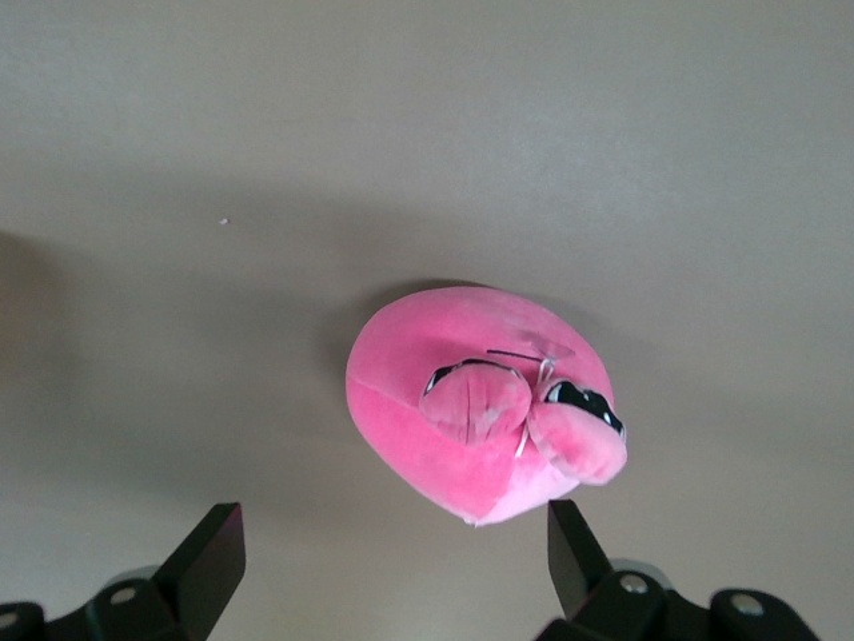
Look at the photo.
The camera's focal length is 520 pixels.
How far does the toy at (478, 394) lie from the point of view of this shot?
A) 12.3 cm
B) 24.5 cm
B)
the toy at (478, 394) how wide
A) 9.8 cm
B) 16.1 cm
B)
